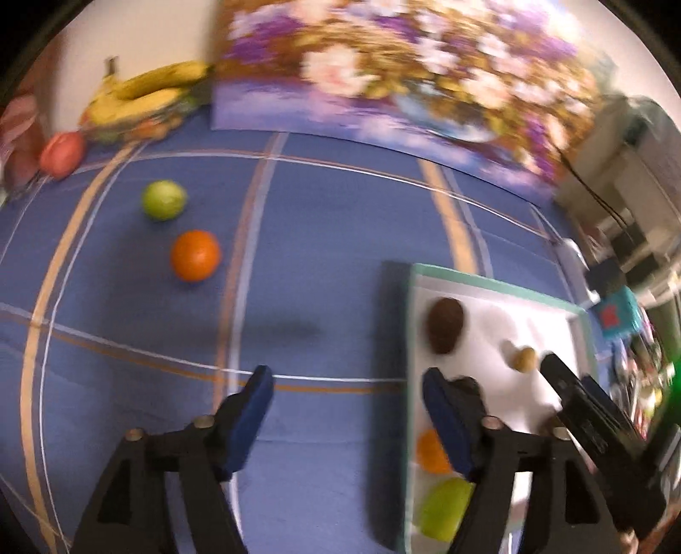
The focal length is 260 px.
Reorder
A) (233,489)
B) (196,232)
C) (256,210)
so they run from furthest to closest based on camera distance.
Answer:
(256,210), (196,232), (233,489)

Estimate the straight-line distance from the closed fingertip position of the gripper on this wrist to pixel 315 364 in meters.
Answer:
0.049

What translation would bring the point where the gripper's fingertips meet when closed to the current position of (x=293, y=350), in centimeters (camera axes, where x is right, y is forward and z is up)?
(-3.5, 4.4, 0.0)

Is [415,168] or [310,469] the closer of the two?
[310,469]

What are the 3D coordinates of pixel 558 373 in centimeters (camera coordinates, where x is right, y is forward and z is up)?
(15.3, 13.5, -5.3)

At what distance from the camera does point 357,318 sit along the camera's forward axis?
0.196 meters

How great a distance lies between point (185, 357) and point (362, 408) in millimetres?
128

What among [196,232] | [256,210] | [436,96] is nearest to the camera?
[196,232]

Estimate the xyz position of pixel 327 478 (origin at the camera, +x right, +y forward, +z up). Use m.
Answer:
(-0.011, 0.143, -0.118)

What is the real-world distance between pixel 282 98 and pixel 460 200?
0.259 meters

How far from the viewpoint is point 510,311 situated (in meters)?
0.237

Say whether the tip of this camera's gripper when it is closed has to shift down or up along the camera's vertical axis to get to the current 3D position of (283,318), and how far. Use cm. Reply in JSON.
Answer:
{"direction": "up", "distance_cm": 2.1}

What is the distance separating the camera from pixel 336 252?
8.46 inches

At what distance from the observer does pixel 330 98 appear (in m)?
0.251

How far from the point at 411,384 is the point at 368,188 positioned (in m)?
0.201

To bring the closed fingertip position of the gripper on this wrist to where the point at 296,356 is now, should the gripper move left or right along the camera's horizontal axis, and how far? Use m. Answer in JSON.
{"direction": "left", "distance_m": 0.033}

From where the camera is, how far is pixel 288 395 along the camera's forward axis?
16.2cm

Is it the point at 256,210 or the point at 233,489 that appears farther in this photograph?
the point at 256,210

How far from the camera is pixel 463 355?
0.662 ft

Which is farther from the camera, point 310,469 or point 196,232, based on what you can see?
point 196,232

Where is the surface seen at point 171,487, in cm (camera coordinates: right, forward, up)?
(-11.6, 11.1, -12.6)

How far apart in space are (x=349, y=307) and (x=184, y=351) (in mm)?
126

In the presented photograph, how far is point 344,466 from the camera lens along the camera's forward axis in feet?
0.488

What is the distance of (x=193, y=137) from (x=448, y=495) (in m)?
0.444

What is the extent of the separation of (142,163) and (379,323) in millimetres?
328

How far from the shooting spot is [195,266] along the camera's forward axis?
0.161m

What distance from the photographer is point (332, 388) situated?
0.170 meters
